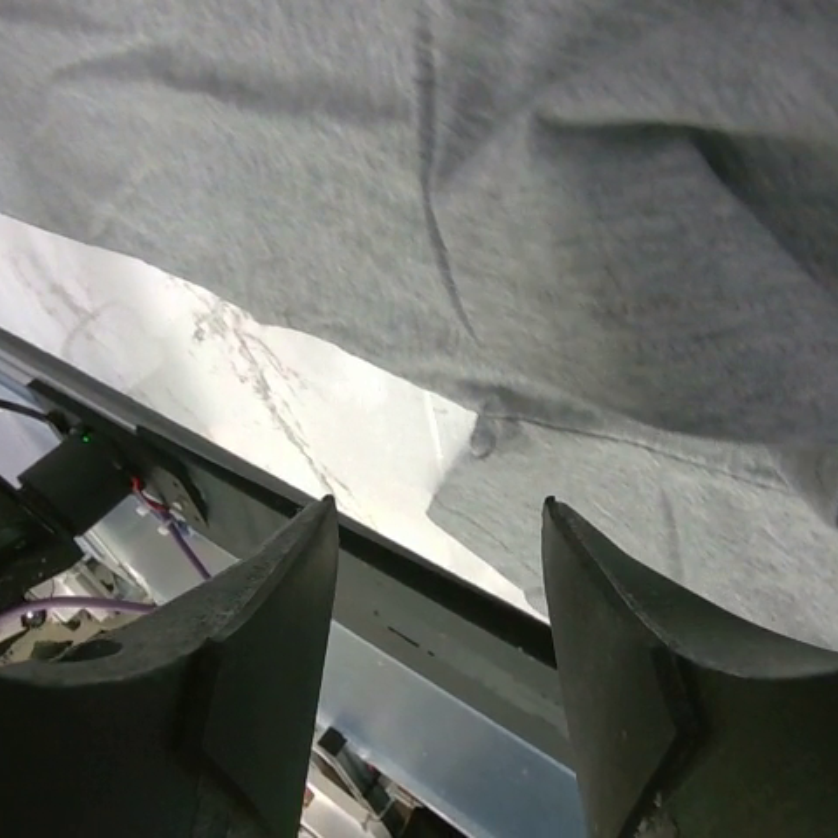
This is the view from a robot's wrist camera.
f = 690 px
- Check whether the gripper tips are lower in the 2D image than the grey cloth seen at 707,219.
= yes
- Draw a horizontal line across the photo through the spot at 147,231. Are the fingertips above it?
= no
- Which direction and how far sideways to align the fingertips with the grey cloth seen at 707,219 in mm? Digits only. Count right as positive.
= 41
